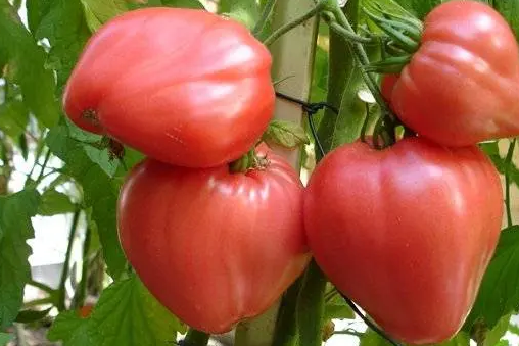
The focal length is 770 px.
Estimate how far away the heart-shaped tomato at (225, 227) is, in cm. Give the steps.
Endpoints: (118, 235), (305, 235)
Physical span ≈ 9.1 cm
Apparent span = 305 − 118 = 187 px
Depth = focal length × physical span / apparent span = 770 × 9.1 / 187 = 37.5 cm
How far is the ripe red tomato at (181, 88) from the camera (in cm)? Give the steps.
Endpoints: (64, 90), (274, 90)
Physical span ≈ 9.3 cm
Apparent span = 274 − 64 = 210 px
Depth = focal length × physical span / apparent span = 770 × 9.3 / 210 = 34.1 cm
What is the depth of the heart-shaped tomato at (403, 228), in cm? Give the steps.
Endpoints: (408, 137), (409, 344)
Physical span ≈ 9.7 cm
Apparent span = √((409 − 408)² + (344 − 137)²) = 207 px
Depth = focal length × physical span / apparent span = 770 × 9.7 / 207 = 36.1 cm
